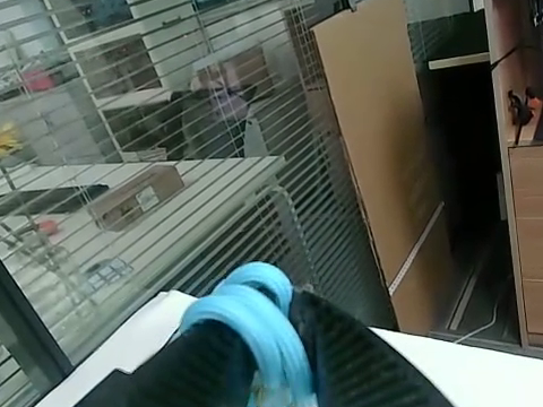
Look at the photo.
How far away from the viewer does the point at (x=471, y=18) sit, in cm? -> Roughly 176.8 centimeters.
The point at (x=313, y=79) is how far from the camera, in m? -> It's roughly 1.162 meters from the lens.
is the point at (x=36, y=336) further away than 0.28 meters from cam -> Yes
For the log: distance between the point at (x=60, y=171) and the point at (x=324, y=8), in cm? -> I'd say 72.1 centimeters.
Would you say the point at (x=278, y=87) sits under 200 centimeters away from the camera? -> Yes
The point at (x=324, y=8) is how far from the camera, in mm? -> Close to 1179 millimeters.
